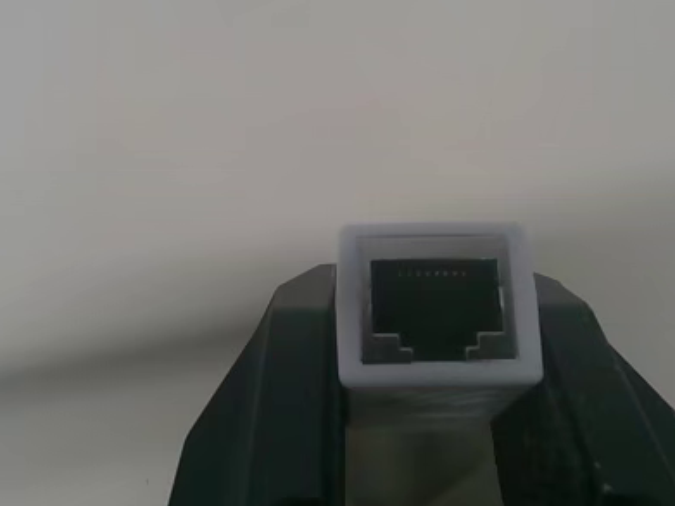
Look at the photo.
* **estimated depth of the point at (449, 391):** 7.4 centimeters
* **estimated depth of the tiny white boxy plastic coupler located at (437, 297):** 7.5 centimeters
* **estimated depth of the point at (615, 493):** 5.9 centimeters
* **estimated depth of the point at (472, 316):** 7.3 centimeters
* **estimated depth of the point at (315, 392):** 6.7 centimeters
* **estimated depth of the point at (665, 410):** 6.6 centimeters
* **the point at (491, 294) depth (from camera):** 7.4 centimeters
